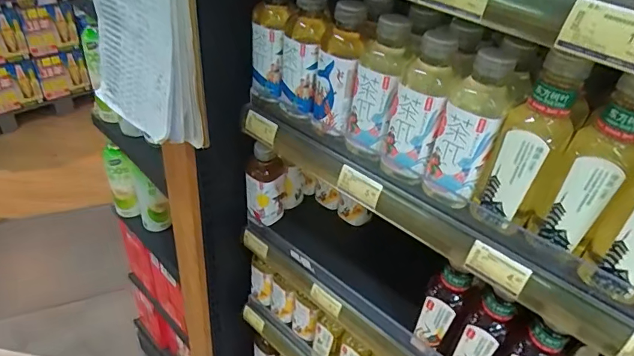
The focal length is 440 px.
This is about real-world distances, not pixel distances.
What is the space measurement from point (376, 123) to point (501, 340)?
0.334m

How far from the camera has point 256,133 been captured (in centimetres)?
72.0

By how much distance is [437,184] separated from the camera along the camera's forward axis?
0.533m

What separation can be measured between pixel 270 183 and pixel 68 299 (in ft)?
6.326

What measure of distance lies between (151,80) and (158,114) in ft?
0.168

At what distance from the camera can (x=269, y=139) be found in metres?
0.701

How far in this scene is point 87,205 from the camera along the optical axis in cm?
263.4

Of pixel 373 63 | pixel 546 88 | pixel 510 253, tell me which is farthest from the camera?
pixel 373 63

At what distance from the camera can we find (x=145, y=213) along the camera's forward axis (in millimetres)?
1253

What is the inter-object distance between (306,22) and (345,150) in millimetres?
189

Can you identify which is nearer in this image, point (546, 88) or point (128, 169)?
point (546, 88)

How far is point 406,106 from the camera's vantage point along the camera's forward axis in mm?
511

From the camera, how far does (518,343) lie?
22.26 inches

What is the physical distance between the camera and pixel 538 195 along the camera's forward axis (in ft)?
1.577

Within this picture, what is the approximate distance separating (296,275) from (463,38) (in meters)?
0.541

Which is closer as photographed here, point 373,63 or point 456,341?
point 373,63

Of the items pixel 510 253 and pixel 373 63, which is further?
pixel 373 63

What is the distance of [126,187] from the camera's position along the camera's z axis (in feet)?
4.121

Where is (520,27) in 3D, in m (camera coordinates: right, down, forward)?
(0.181, -0.134, 0.386)

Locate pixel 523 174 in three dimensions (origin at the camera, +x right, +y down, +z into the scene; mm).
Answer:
(217, -3, 456)

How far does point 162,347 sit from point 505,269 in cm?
151.0

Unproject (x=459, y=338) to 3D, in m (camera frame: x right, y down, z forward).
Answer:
(0.202, 0.227, 0.616)

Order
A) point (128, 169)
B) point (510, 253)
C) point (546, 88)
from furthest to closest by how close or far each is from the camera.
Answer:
point (128, 169)
point (510, 253)
point (546, 88)
